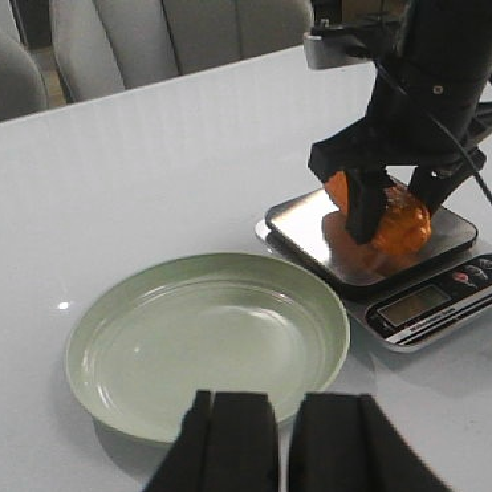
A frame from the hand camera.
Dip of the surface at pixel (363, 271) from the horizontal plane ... 1 deg
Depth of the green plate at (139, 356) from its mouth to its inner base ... 0.8in
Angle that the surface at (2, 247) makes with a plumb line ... 90 deg
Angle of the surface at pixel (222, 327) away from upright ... 89 deg
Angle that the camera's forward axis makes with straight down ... 56 deg
